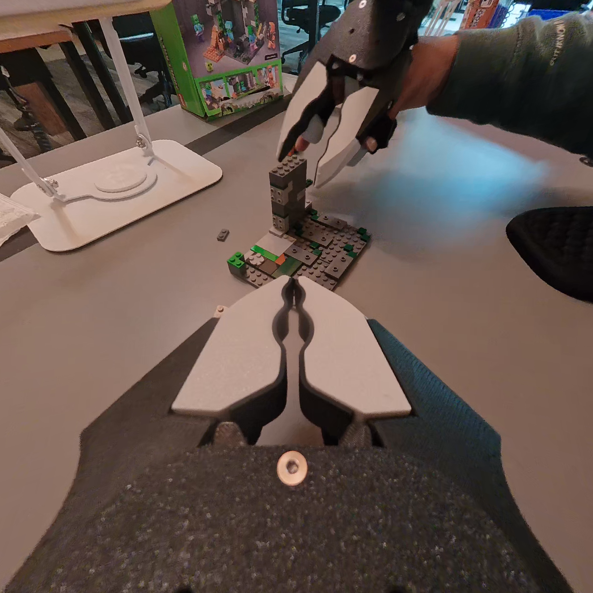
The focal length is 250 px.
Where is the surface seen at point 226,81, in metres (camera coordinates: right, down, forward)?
(-0.124, -0.382, 0.441)

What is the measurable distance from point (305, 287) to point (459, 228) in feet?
0.896

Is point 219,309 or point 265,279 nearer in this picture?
point 219,309

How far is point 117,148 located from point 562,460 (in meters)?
0.615

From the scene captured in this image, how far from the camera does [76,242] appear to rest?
26.5 centimetres

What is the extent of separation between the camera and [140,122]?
13.26 inches

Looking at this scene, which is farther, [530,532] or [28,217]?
[28,217]

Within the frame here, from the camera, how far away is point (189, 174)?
0.348m

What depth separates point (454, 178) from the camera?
0.358 m

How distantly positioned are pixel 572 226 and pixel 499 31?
0.207m

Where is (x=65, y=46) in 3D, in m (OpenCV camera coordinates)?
(-1.172, -1.264, 1.260)

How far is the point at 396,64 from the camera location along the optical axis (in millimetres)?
209

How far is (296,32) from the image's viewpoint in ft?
11.737

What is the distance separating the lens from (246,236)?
0.282 m

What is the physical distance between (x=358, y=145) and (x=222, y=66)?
0.366 m

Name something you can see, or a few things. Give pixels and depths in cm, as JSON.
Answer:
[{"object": "gray table", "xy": [128, 321], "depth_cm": 21.7}, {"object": "lego build", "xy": [301, 253], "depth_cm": 25.9}, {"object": "gray tower", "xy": [287, 192], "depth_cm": 24.2}, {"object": "green lego box", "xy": [224, 57], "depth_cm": 42.1}]

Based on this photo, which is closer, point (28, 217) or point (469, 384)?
point (469, 384)

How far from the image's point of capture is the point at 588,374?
19.6 centimetres
